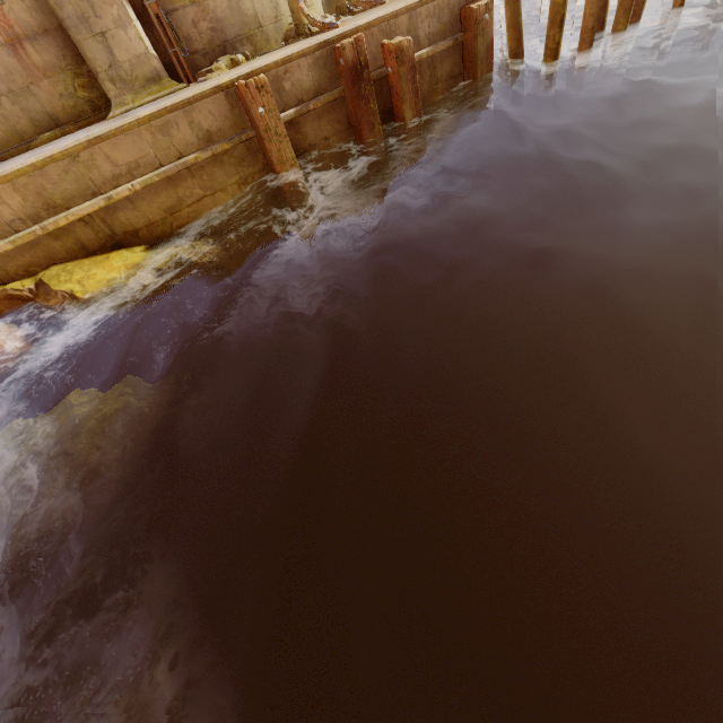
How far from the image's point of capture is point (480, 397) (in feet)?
11.3

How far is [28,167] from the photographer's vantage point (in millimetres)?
4859

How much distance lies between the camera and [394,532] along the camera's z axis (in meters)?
2.82

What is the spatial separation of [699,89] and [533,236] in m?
5.24

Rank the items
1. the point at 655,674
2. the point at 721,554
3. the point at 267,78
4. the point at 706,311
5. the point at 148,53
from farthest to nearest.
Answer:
the point at 148,53
the point at 267,78
the point at 706,311
the point at 721,554
the point at 655,674

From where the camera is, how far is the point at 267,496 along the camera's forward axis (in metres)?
3.33

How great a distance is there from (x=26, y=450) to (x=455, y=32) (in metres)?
9.15

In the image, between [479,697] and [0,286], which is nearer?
[479,697]

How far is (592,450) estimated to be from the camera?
285 cm

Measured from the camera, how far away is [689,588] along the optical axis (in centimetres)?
217

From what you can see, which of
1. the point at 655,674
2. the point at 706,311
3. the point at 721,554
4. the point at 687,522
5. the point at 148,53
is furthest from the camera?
the point at 148,53

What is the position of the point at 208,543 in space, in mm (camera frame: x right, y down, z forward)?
(-1341, 1599, 3168)

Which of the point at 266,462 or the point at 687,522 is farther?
the point at 266,462

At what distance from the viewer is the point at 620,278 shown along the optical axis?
13.1 feet

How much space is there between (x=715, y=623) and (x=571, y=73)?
1150 centimetres

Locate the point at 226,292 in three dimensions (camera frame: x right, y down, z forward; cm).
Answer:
(-229, -118, 613)

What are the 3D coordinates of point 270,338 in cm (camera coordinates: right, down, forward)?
(-124, -32, 493)

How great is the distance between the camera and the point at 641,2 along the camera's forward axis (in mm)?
6457

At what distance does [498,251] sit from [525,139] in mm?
3848

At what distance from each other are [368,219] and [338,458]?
4.70 metres

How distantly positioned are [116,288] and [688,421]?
694 cm

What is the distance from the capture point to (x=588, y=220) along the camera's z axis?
483cm

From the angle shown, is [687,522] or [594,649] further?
[687,522]
